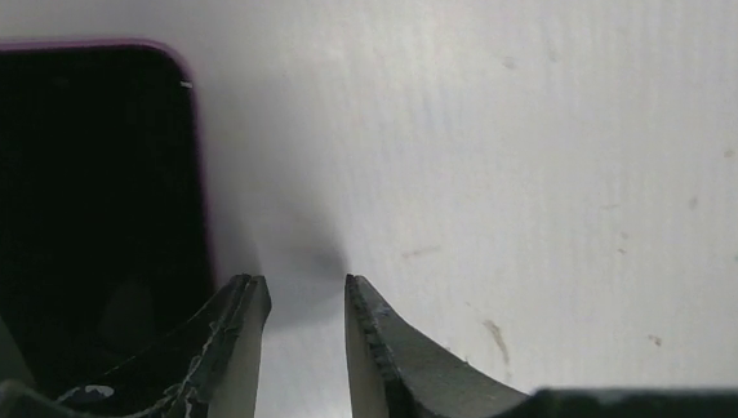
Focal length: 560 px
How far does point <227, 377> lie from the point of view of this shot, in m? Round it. 0.08 metres
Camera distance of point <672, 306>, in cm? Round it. 19 centimetres
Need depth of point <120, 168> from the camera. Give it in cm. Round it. 13 centimetres
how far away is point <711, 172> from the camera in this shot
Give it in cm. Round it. 17 centimetres
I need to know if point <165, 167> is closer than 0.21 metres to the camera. yes
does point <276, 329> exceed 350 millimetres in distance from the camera no
